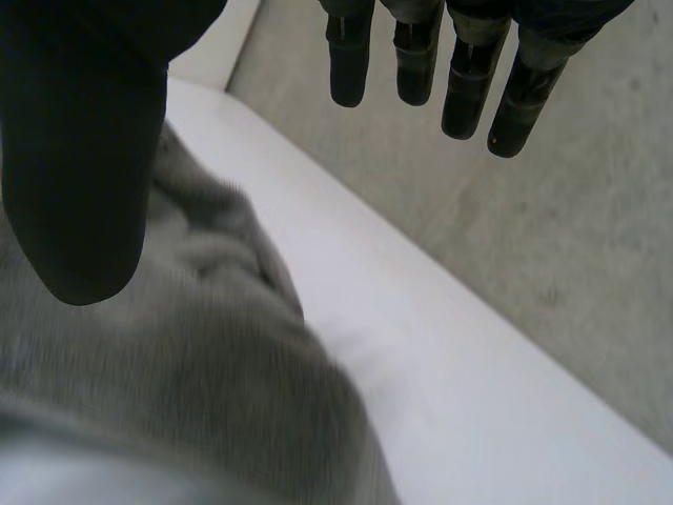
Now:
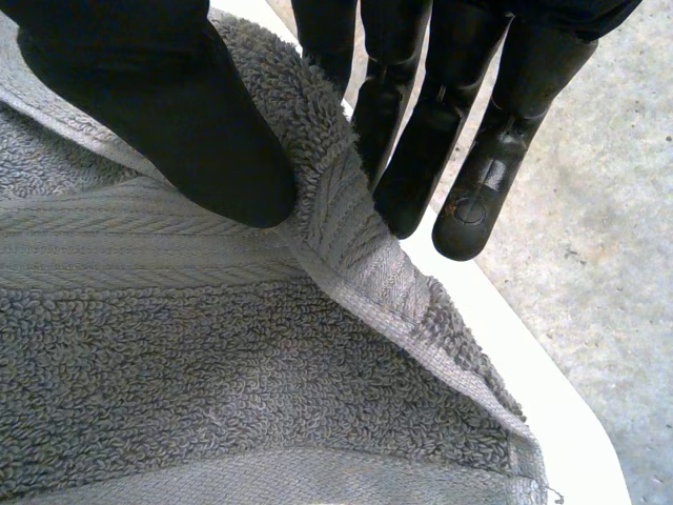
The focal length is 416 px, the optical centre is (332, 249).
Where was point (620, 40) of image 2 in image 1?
out of view
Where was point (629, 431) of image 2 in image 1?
out of view
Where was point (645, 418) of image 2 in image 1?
out of view
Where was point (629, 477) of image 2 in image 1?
out of view
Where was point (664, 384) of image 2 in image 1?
out of view
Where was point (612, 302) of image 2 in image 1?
out of view
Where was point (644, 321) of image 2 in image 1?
out of view
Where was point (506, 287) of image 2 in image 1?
[650, 427]
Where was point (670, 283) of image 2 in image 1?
out of view
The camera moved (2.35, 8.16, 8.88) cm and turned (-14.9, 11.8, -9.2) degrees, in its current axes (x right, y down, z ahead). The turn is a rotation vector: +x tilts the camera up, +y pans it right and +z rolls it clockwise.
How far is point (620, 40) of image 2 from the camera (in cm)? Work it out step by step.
In image 1: out of view, so can't triangulate
Depth ≈ 46.7 cm
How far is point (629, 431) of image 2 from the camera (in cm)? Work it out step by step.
In image 1: out of view, so can't triangulate
Depth ≈ 56.1 cm
